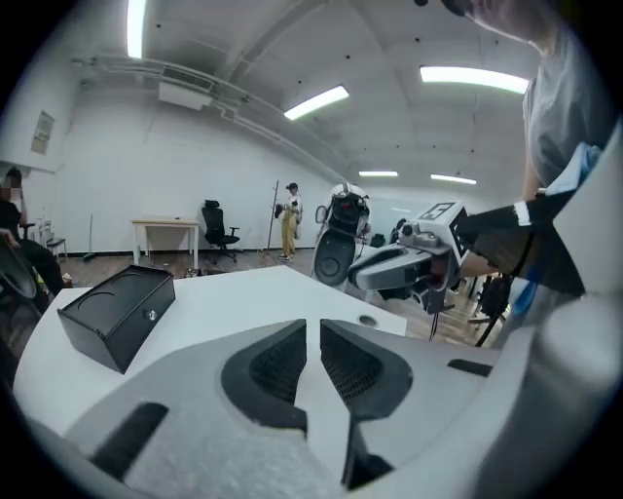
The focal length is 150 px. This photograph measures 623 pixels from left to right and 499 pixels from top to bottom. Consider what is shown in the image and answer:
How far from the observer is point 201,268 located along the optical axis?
2.15 m

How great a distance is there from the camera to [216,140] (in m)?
2.35

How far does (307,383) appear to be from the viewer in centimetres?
20.0

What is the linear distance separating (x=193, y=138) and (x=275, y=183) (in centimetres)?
223.6

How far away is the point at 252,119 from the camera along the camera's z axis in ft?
8.46

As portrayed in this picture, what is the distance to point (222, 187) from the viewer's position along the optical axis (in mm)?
2793

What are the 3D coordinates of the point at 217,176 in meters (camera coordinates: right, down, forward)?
(-2.026, -1.512, 2.641)

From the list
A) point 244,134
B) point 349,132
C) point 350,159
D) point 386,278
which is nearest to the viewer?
point 386,278

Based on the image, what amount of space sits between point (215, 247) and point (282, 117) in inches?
137.22

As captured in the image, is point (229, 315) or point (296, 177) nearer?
point (229, 315)

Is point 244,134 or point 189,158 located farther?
point 244,134

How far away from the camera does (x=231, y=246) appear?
328.3cm

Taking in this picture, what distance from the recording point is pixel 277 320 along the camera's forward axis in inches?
14.17

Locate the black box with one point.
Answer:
(116, 312)

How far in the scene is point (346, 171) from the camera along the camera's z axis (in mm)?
5450

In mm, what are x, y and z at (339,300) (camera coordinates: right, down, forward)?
(96, 192, 510)

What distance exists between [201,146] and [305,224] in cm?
359.0

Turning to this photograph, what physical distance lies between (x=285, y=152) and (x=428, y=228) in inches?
175.68
